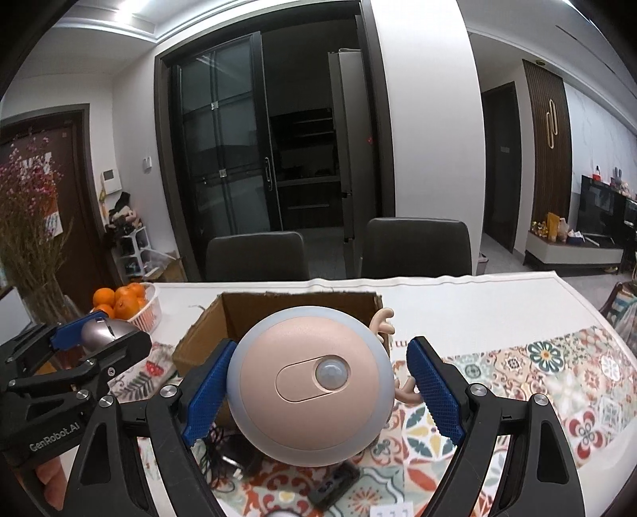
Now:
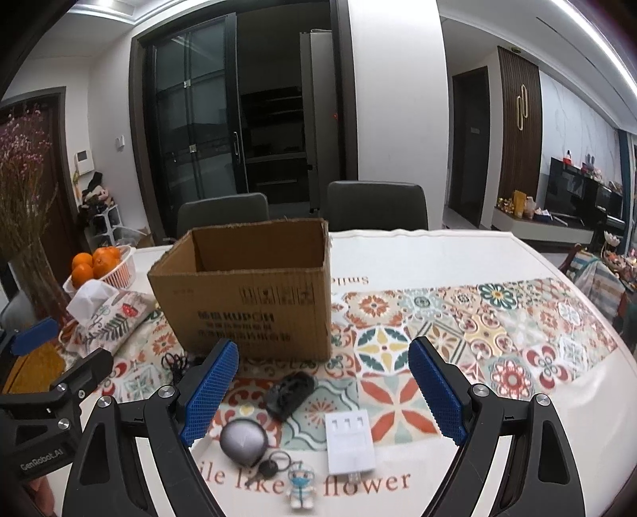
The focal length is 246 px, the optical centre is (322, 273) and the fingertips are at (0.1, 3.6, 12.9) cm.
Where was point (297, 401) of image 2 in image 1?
[340, 490]
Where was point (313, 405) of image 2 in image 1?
[357, 494]
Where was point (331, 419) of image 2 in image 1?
[376, 512]
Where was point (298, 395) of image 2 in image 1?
[342, 483]
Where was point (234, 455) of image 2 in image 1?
out of view
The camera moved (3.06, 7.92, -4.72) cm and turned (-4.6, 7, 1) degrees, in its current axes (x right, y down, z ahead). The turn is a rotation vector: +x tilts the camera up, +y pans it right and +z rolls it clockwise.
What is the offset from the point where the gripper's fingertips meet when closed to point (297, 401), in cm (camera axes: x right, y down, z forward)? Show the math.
Match in image 1: (340, 490)
Lens distortion: too large to triangulate
Depth ≈ 25.8 cm
Right of the camera ≈ -2.9 cm
Down from the camera ≈ 14.9 cm
From the fingertips = (right, down, depth) - fingertips = (-2.9, 14.9, 25.8) - (0.1, 3.6, 12.9) = (-3.0, 11.3, 12.9) cm
Between the fingers? no
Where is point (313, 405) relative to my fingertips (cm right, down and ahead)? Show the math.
Match in image 1: (357, 494)
Lens distortion: too large to triangulate
Depth ≈ 26.6 cm
Right of the camera ≈ -1.1 cm
Down from the camera ≈ 15.9 cm
From the fingertips = (right, down, depth) - fingertips = (-1.1, 15.9, 26.6) - (0.1, 3.6, 12.9) = (-1.2, 12.3, 13.7) cm
Between the fingers? no
